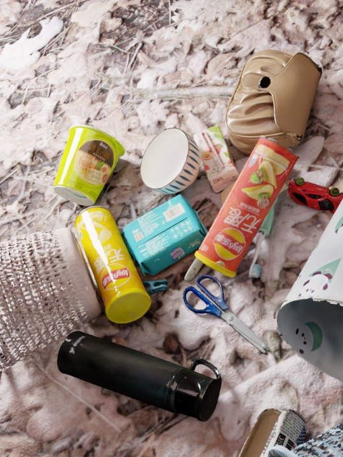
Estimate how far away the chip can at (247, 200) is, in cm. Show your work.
Edge pixels: (265, 137), (188, 280)
Actual size across the line of sight ≈ 25.2 cm
Apparent size = √((265 − 188)² + (280 − 137)²) = 162 px
Focal length ≈ 580 px
Depth = focal length × actual size / apparent size = 580 × 25.2 / 162 = 90.2 cm
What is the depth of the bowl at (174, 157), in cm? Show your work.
Edge pixels: (171, 128), (171, 194)
Actual size across the line of sight ≈ 11.8 cm
Apparent size = 194 − 128 = 66 px
Depth = focal length × actual size / apparent size = 580 × 11.8 / 66 = 103.7 cm
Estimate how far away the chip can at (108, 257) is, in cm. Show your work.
Edge pixels: (83, 209), (134, 320)
Actual size across the line of sight ≈ 20.1 cm
Apparent size = √((134 − 83)² + (320 − 209)²) = 122 px
Depth = focal length × actual size / apparent size = 580 × 20.1 / 122 = 95.6 cm
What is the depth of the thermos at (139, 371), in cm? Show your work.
Edge pixels: (59, 348), (219, 395)
Actual size across the line of sight ≈ 24.4 cm
Apparent size = √((219 − 59)² + (395 − 348)²) = 167 px
Depth = focal length × actual size / apparent size = 580 × 24.4 / 167 = 84.7 cm
